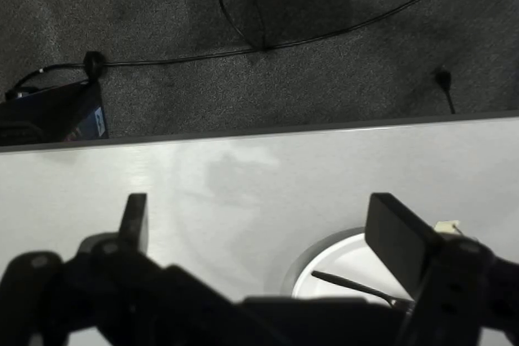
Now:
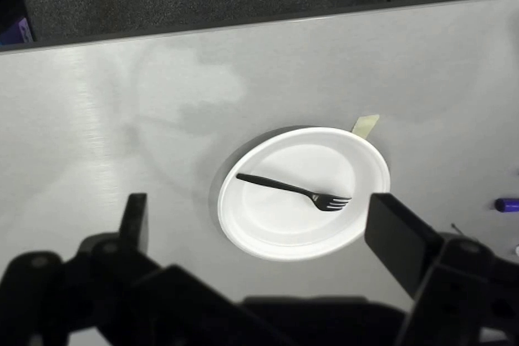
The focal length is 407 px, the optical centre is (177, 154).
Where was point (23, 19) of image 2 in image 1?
[98, 108]
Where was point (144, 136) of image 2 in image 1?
[220, 227]
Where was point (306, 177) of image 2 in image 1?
[383, 279]
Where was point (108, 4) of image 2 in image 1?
[175, 97]
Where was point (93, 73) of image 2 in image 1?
[179, 167]
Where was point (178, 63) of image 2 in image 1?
[259, 162]
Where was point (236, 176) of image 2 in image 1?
[311, 273]
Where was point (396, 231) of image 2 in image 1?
on the gripper
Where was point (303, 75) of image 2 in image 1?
[380, 178]
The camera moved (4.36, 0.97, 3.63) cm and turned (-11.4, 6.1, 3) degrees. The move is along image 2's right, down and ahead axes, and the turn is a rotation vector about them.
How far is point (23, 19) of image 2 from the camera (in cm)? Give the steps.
Match in image 1: (98, 108)
Lens distortion: small
Corrected for the turn = (98, 108) rotated by (11.4, -6.1, -3) degrees = (43, 26)
Shift in x = 43 - 23 = 20 px
Pixels from centre = 43 - 177 = -134 px
Depth = (focal length · move right - pixels from centre · move ahead) / shift = (407 · 4.36 - (-134) · 3.63) / 20 = (1774.52 - (-486.42)) / 20 = 2260.94 / 20 = 113.0 cm
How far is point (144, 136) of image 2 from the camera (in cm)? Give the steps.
Match in image 1: (220, 227)
Lens distortion: small
Corrected for the turn = (220, 227) rotated by (11.4, -6.1, -3) degrees = (178, 144)
Shift in x = 178 - 144 = 34 px
Pixels from centre = 178 - 177 = 1 px
Depth = (focal length · move right - pixels from centre · move ahead) / shift = (407 · 4.36 - 1 · 3.63) / 34 = (1774.52 - 3.63) / 34 = 1770.89 / 34 = 52.1 cm
